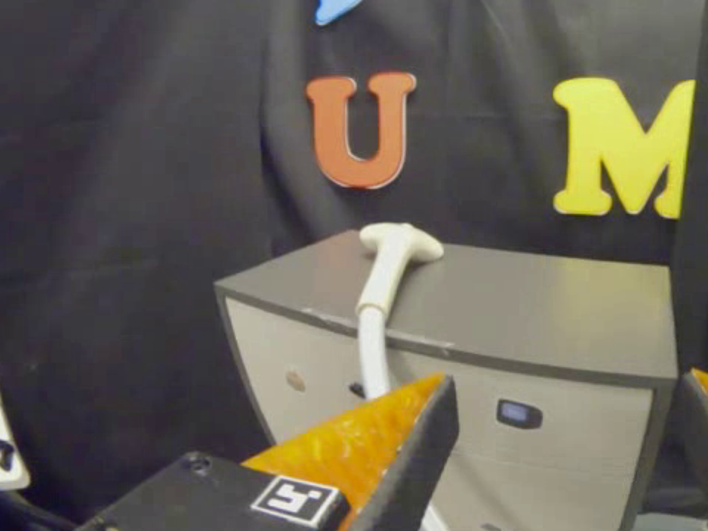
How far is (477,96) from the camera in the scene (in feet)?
3.110

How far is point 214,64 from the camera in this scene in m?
1.116

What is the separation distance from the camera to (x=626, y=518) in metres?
0.409

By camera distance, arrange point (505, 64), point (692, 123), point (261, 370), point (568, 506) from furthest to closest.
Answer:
point (505, 64) > point (261, 370) > point (568, 506) > point (692, 123)

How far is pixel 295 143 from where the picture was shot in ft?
4.096

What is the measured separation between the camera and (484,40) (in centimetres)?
89.5

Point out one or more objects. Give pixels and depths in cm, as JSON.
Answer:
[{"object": "grey cabinet", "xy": [508, 348], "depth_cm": 41.4}]

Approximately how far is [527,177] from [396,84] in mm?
412

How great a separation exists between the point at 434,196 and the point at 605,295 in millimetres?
637

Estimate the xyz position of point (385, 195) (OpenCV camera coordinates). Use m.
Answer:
(0.077, -0.195, 1.167)

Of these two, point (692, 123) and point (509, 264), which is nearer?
point (692, 123)

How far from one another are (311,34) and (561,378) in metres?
1.177

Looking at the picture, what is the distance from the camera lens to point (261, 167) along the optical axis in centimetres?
131.3

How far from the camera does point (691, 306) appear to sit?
412mm

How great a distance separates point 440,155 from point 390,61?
0.975 feet

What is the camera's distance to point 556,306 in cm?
49.5

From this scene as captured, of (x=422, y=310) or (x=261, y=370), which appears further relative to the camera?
(x=261, y=370)

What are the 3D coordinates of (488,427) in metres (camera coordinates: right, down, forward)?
(0.119, 0.190, 0.447)
